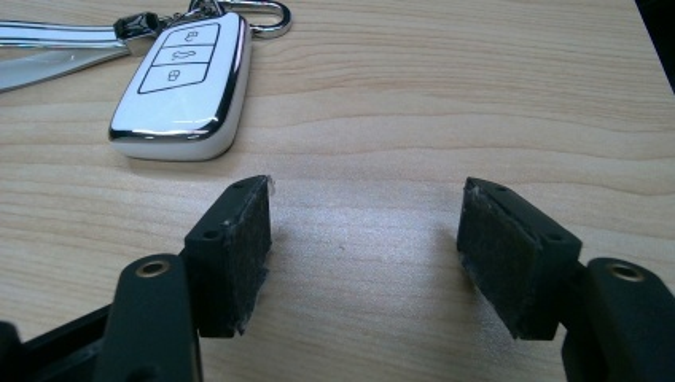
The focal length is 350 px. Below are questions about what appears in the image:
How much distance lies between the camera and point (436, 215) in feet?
0.378

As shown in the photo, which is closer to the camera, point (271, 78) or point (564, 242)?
point (564, 242)

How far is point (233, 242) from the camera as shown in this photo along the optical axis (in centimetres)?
6.7

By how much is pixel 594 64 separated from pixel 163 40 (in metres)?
0.181

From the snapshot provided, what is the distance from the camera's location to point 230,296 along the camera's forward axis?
0.221 feet

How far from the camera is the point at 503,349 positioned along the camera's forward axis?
96 mm

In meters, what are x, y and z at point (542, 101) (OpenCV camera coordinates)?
(0.083, -0.036, 0.140)

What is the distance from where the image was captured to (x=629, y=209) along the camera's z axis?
117mm

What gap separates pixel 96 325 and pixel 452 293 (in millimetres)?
89

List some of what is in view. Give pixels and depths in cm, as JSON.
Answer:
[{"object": "fob", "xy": [182, 85], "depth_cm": 11.9}, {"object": "silver blade", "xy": [56, 43], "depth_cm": 13.3}]

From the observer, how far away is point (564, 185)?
0.121 metres

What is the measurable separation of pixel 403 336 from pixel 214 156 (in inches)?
3.34

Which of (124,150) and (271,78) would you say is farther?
(271,78)

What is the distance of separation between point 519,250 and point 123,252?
11.0cm

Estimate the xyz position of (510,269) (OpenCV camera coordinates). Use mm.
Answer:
(36, 17, 72)

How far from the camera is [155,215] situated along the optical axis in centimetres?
11.3

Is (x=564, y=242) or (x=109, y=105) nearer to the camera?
(x=564, y=242)

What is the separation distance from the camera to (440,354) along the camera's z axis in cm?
9.6
